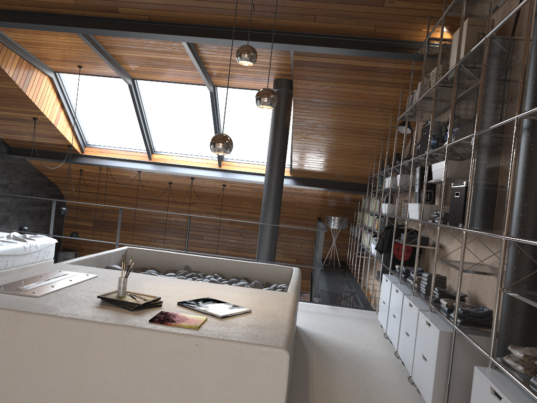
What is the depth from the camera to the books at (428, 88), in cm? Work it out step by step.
Opposite edges: (427, 78), (428, 97)
Real size parallel to the image plane ≈ 18.2 cm
Size in pixels = √((428 - 427)² + (97 - 78)²) = 19 px
Focal length ≈ 470 px
Distance = focal length · real size / size in pixels = 470 · 18.2 / 19 = 450.2 cm
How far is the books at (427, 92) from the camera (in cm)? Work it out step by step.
Opposite edges: (428, 80), (427, 100)
Real size parallel to the image plane ≈ 20.2 cm
Size in pixels = √((428 - 427)² + (100 - 80)²) = 20 px
Distance = focal length · real size / size in pixels = 470 · 20.2 / 20 = 474.7 cm
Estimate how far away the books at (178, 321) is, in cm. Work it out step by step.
Opposite edges: (154, 316), (202, 323)
Real size parallel to the image plane ≈ 25.0 cm
Size in pixels = √((202 - 154)² + (323 - 316)²) = 49 px
Distance = focal length · real size / size in pixels = 470 · 25.0 / 49 = 239.8 cm
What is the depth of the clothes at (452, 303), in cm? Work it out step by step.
Opposite edges: (439, 300), (477, 306)
Real size parallel to the image plane ≈ 26.0 cm
Size in pixels = √((477 - 439)² + (306 - 300)²) = 38 px
Distance = focal length · real size / size in pixels = 470 · 26.0 / 38 = 321.6 cm
